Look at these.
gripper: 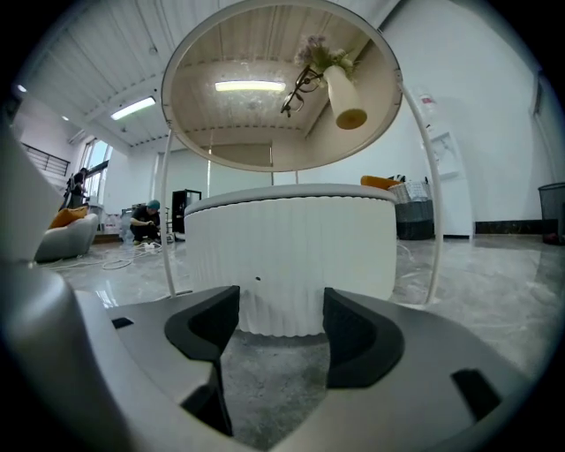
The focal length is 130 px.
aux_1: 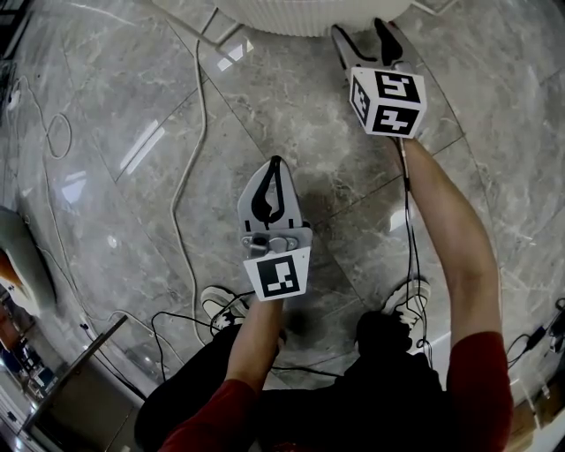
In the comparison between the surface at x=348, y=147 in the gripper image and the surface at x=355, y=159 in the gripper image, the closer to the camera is the surface at x=348, y=147 in the gripper image.
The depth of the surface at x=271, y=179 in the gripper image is 351.9 cm.
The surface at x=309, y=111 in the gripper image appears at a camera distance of 28.0 cm.
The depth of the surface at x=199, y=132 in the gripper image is 28.7 cm.
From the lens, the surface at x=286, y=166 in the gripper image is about 57.2 cm away.
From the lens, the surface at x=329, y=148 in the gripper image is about 44.0 cm away.
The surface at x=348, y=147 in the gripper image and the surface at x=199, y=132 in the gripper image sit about 49.0 cm from each other.
